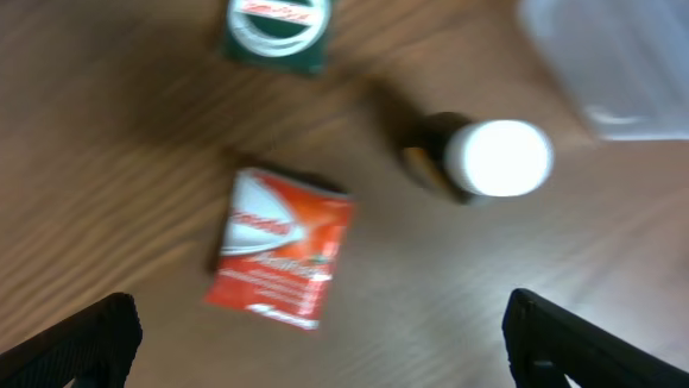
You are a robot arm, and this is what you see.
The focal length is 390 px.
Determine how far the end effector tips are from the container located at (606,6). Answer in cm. About 19.4 centimeters.
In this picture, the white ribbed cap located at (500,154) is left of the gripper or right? Right.
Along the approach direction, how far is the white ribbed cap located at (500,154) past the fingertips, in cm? About 6.5 centimeters.
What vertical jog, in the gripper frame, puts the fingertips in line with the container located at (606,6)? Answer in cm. Up by 6.4 centimeters.
